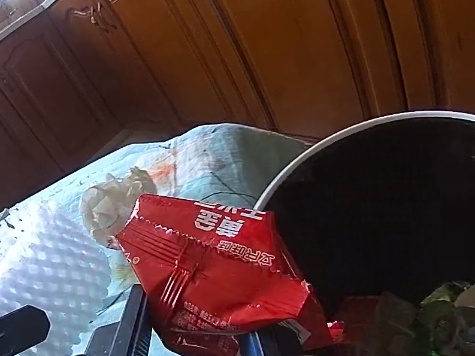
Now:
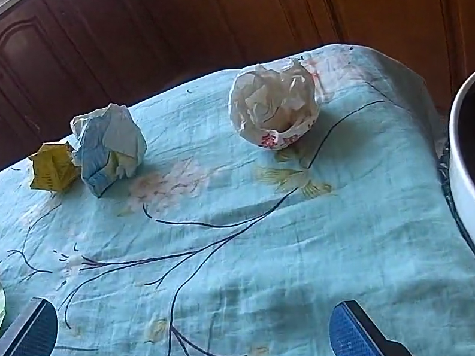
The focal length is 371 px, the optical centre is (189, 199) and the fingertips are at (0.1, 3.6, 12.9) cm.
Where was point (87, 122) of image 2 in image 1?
out of view
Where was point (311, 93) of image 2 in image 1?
[147, 198]
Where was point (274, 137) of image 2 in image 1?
[114, 242]
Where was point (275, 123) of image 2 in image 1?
[116, 229]
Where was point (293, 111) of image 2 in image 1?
[127, 219]
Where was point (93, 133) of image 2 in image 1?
out of view
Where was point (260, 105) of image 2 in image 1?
[102, 214]
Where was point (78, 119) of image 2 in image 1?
out of view
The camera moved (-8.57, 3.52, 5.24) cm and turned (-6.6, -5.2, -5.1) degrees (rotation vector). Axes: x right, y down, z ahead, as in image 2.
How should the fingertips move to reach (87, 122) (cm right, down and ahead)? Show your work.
Match in image 1: out of view, so can't triangulate
Depth ≈ 30.1 cm
Right of the camera ≈ -8.6 cm
Down from the camera ≈ -6.5 cm
Offset = (right, down, depth) - fingertips = (-8.6, -6.5, 30.1) - (0.1, 3.6, 12.9) = (-8.7, -10.1, 17.2) cm
Is that point where the fingertips would close? no
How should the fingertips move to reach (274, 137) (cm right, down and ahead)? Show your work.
Match in image 1: (114, 242)
Lens distortion: small
With the camera's turn undone = (114, 242) rotated by (6.6, 5.2, 5.1) degrees = (147, 194)
Disparity in x = 147 - 274 = -127 px
Pixels from centre = 147 - 189 = -42 px
Depth = (focal length × move right - pixels from centre × move ahead) / disparity = (371 × (-8.57) - (-42) × 5.24) / (-127) = (-3179.47 - (-220.08)) / (-127) = -2959.39 / (-127) = 23.3 cm
Right of the camera ≈ 5.5 cm
Down from the camera ≈ -4.0 cm
Offset = (right, down, depth) - fingertips = (5.5, -4.0, 23.3) - (0.1, 3.6, 12.9) = (5.4, -7.6, 10.4) cm
Is that point where the fingertips would close? no
